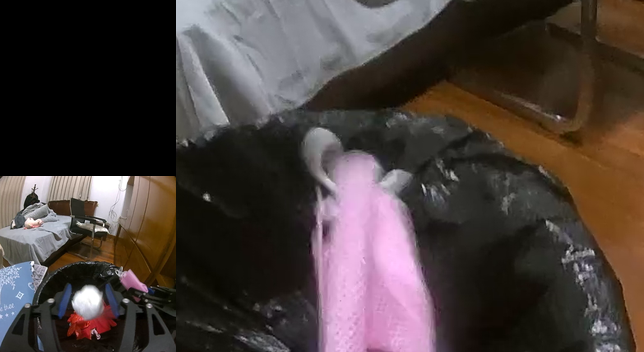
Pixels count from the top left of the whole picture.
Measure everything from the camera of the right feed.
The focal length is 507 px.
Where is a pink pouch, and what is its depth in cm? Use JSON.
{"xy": [372, 314], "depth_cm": 10.0}
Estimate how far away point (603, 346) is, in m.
0.159
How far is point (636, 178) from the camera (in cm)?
100.6
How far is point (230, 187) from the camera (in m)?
0.310
